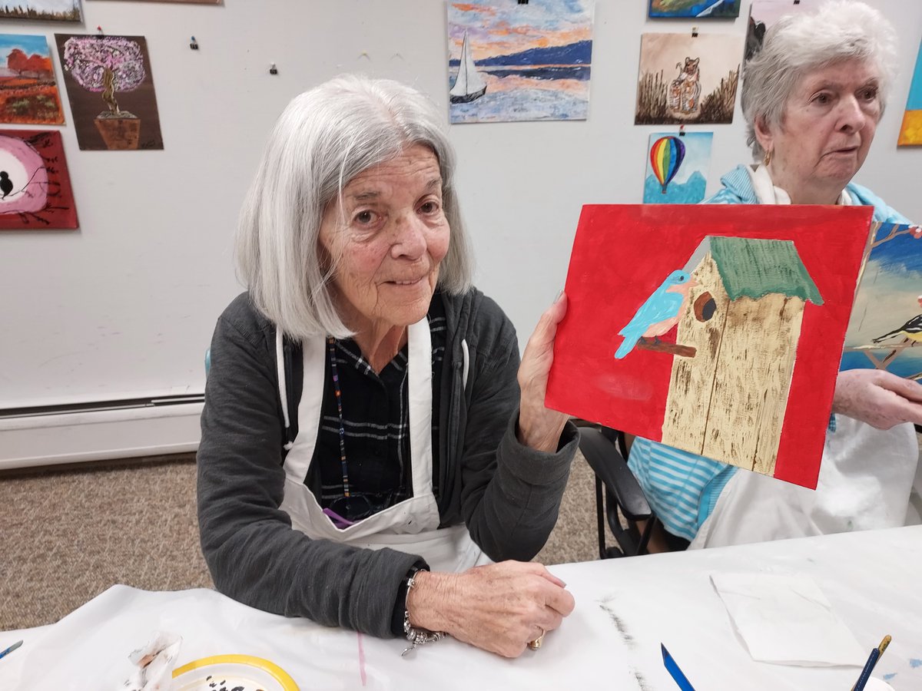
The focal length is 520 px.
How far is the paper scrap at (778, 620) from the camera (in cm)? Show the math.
Edges: (711, 575), (862, 666)
True size ≈ 23.1 cm
Size in pixels = √((862 - 711)² + (666 - 575)²) = 176 px
Distance from the camera = focal length × true size / size in pixels = 520 × 23.1 / 176 = 68.2 cm
